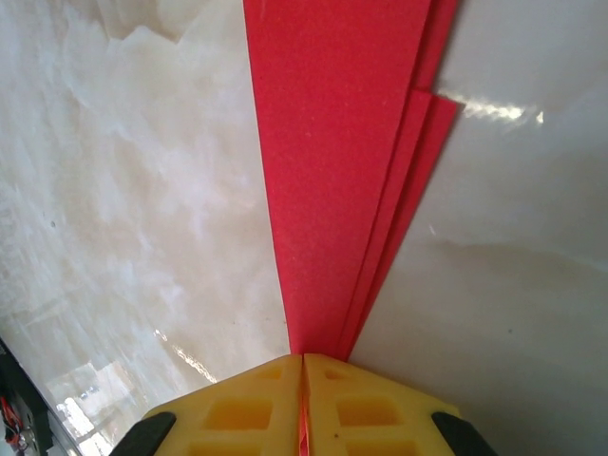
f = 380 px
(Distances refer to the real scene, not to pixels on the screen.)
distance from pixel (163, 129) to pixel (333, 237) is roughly 6.0 centimeters
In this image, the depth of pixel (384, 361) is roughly 7.6 centimeters.
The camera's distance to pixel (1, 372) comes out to 30.3 centimeters.
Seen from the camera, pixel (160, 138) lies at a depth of 10.5 centimeters.
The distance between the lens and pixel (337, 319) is 8.1 centimeters.
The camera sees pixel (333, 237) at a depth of 7.6 centimeters.
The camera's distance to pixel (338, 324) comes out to 8.1 centimeters.
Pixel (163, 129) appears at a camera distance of 10.3 centimeters.
